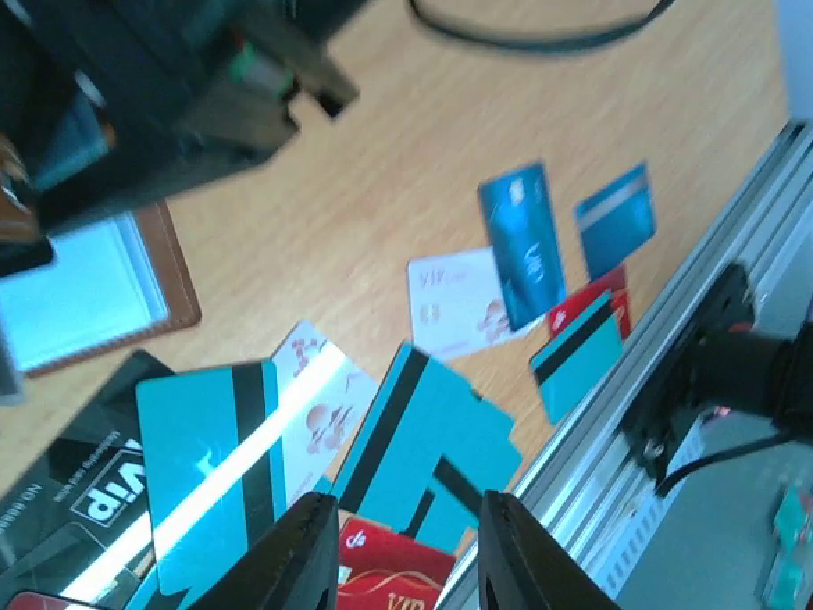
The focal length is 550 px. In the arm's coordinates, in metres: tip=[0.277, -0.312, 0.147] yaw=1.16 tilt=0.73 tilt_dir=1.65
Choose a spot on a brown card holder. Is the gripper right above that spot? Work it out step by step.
Brown card holder: at (154, 223)
Where the gripper would land: (183, 380)
Error right in the image ≈ -0.008 m
Error up in the image ≈ 0.058 m
Image right, in the arm's axes = (cos(yaw), sin(yaw)) = (cos(1.16), sin(1.16)) = (0.399, 0.917)
Image up, in the arm's axes = (-sin(yaw), cos(yaw)) = (-0.917, 0.399)
Move = error right × image right + error up × image up = -0.008 × (0.399, 0.917) + 0.058 × (-0.917, 0.399) = (-0.056, 0.016) m
Target = tip + move = (0.277, -0.312) + (-0.056, 0.016) = (0.221, -0.296) m
Length of the move = √((-0.056)² + 0.016²) = 0.058 m
Lined up (within 0.02 m)? 0.058 ≥ 0.02, so no
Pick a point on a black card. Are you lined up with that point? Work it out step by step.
Black card: at (86, 480)
Where the gripper would land: (183, 380)
Error right in the image ≈ -0.034 m
Error up in the image ≈ -0.031 m
Image right, in the arm's axes = (cos(yaw), sin(yaw)) = (cos(1.16), sin(1.16)) = (0.399, 0.917)
Image up, in the arm's axes = (-sin(yaw), cos(yaw)) = (-0.917, 0.399)
Move = error right × image right + error up × image up = -0.034 × (0.399, 0.917) + (-0.031) × (-0.917, 0.399) = (0.015, -0.044) m
Target = tip + move = (0.277, -0.312) + (0.015, -0.044) = (0.292, -0.356) m
Length of the move = √(0.015² + (-0.044)²) = 0.046 m
Lined up (within 0.02 m)? 0.046 ≥ 0.02, so no
